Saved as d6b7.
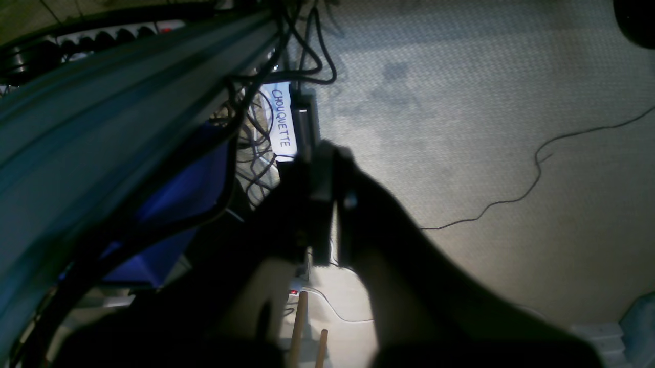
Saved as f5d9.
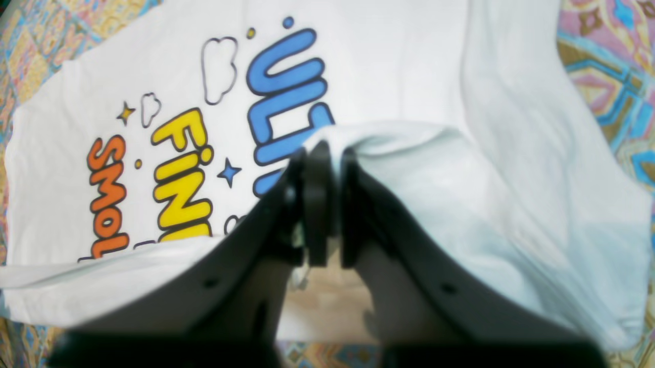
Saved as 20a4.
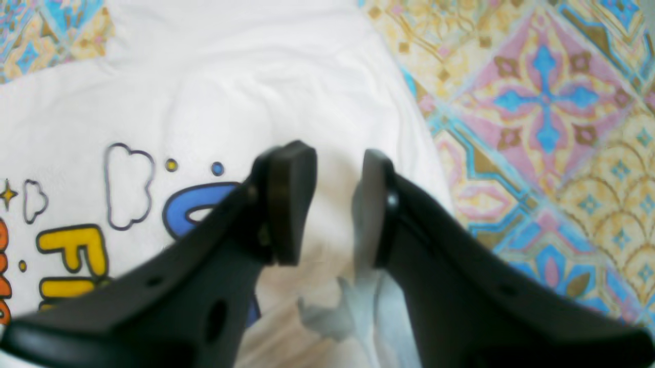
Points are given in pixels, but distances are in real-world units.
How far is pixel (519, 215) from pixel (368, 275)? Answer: ~4.1 inches
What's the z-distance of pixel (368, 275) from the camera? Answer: ~7.6 inches
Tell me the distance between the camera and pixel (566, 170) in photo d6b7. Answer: ~24.3 inches
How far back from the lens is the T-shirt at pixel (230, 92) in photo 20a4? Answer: ~8.6 inches
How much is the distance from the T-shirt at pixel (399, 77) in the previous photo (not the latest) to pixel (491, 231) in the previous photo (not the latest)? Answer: ~4.5 inches
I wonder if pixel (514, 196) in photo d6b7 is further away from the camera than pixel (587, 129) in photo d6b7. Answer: yes
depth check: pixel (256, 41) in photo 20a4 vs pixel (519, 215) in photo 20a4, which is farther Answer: pixel (256, 41) in photo 20a4
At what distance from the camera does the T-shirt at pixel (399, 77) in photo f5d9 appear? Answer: ~7.5 inches
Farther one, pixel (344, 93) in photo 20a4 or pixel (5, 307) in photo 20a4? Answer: pixel (5, 307) in photo 20a4
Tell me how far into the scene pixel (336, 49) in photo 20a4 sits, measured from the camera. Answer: ~8.1 inches
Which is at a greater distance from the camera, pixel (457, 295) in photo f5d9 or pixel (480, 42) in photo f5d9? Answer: pixel (480, 42) in photo f5d9
